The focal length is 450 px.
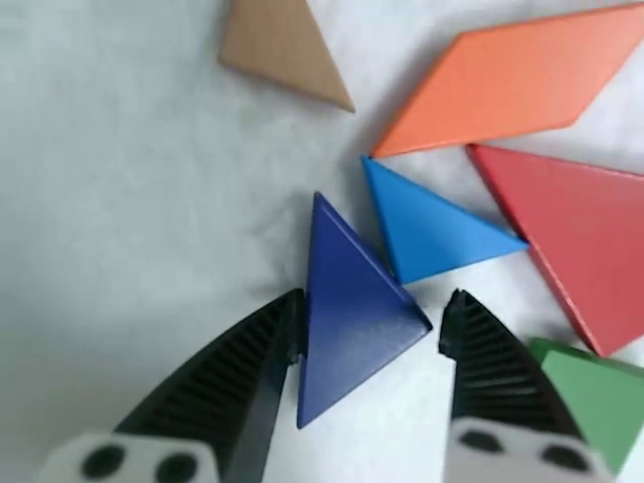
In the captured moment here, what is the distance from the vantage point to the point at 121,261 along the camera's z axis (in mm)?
126

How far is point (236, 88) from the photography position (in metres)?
0.116

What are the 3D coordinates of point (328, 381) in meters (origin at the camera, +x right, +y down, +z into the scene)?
(-0.001, 0.037, 0.120)

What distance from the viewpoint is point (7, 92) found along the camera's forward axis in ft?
0.385

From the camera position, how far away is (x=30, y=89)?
0.117 m

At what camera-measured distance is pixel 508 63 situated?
107 mm

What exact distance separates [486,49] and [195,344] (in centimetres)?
10.8

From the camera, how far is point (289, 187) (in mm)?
121

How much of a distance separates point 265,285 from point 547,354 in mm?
79

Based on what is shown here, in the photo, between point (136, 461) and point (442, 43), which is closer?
point (136, 461)

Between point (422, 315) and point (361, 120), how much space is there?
5.3 centimetres

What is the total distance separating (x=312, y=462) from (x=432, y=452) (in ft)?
0.120

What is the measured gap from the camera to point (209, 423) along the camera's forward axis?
8.4cm

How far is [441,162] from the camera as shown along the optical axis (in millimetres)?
120

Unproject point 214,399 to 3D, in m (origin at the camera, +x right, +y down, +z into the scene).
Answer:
(-0.023, 0.031, 0.089)

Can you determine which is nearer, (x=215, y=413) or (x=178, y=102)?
(x=215, y=413)

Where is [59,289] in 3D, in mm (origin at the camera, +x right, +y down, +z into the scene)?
(-77, 13, 128)

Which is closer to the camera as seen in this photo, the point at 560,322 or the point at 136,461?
the point at 136,461

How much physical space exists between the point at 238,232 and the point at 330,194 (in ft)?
0.089

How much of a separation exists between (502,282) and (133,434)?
9.7 centimetres

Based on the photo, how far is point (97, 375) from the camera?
0.133 metres
